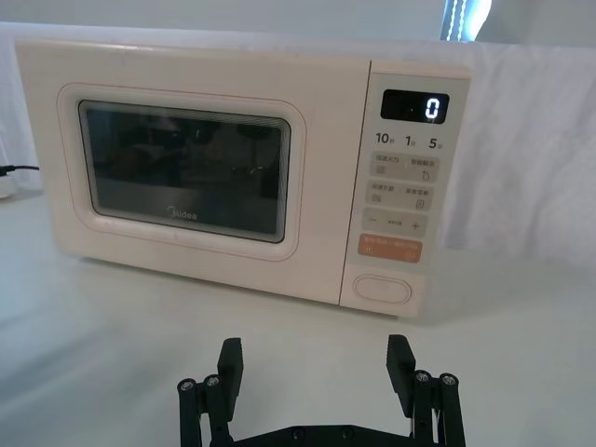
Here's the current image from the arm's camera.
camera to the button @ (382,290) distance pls Seen from the camera, the button @ (382,290) lies at a depth of 36.4 centimetres.
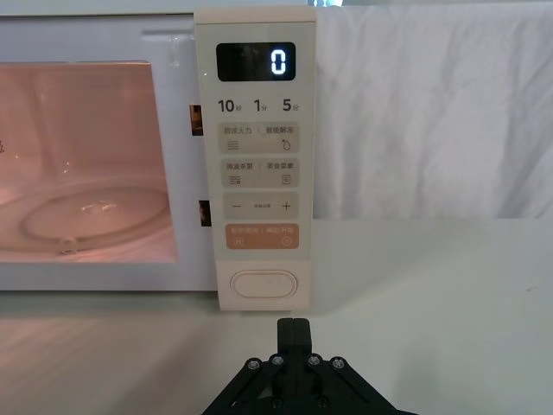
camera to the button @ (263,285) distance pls Seen from the camera, the button @ (263,285) lies at a depth of 29.1 centimetres.
